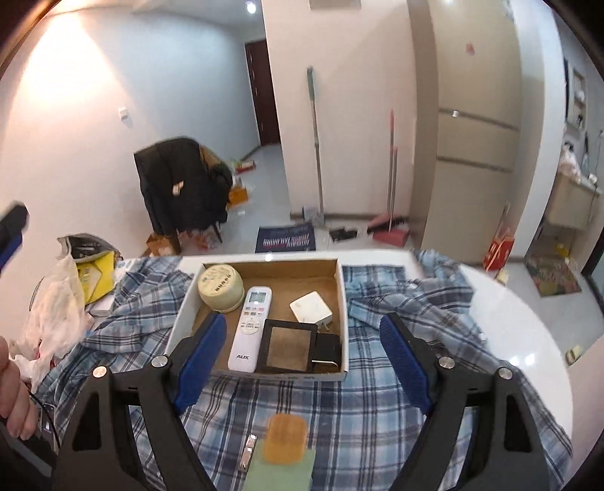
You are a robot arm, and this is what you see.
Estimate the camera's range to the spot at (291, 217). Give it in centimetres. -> 192.5 cm
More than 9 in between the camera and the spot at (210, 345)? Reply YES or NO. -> NO
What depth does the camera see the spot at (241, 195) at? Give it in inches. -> 88.4 in
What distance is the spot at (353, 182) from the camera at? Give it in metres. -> 1.595 m
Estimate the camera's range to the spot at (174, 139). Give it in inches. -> 46.4 in
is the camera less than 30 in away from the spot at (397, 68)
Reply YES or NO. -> NO
